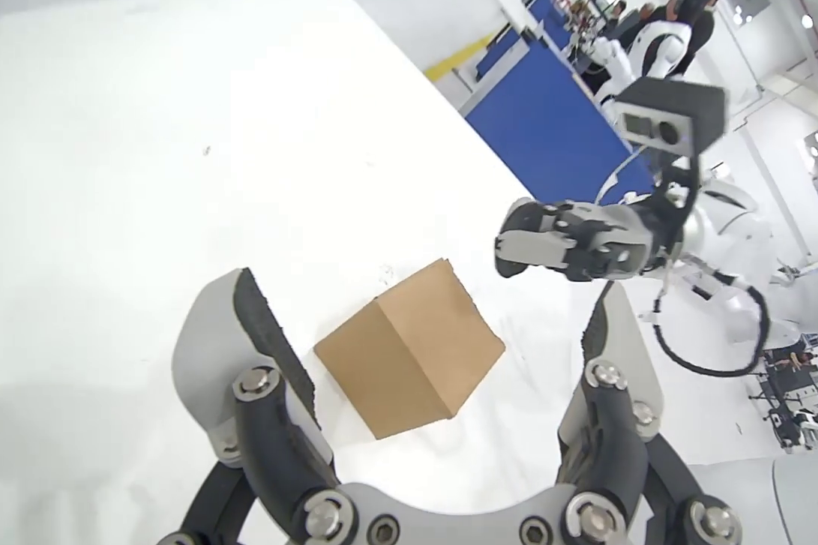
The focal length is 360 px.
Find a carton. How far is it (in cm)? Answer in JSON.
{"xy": [411, 357], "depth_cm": 20.5}
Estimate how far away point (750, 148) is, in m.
5.363
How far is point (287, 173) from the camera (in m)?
0.301
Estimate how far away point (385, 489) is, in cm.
23.5
